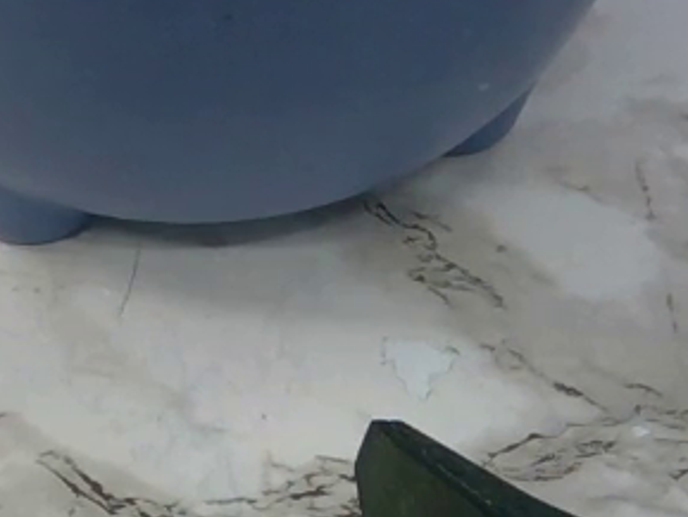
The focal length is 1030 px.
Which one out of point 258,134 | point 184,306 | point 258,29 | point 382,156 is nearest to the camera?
point 258,29

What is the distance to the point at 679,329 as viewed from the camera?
0.850 ft

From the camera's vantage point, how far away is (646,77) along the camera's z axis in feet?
1.01

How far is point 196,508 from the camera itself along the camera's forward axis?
0.21m

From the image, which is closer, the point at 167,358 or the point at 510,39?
the point at 510,39

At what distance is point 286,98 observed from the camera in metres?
0.19

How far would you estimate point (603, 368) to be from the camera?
0.25 meters

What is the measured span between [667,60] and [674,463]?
0.405 ft

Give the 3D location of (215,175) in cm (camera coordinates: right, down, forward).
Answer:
(-2.6, -1.7, 20.7)

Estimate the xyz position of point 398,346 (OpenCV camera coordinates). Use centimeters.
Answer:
(1.1, 2.0, 24.5)

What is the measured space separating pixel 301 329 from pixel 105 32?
94 mm

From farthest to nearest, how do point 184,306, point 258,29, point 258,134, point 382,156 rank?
point 184,306 > point 382,156 > point 258,134 > point 258,29

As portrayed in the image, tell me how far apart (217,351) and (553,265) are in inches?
3.32

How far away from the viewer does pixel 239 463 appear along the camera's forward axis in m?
0.22

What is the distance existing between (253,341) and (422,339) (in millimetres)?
39

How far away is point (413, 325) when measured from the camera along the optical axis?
249 millimetres

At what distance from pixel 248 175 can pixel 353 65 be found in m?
0.03

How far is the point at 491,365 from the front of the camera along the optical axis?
0.807ft

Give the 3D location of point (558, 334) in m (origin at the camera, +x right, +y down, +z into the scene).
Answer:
(0.047, 0.018, 0.253)

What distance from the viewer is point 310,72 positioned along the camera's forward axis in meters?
0.19

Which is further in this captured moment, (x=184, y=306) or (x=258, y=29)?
(x=184, y=306)

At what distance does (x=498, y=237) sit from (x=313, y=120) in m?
0.09

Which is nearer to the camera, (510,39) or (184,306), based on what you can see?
(510,39)
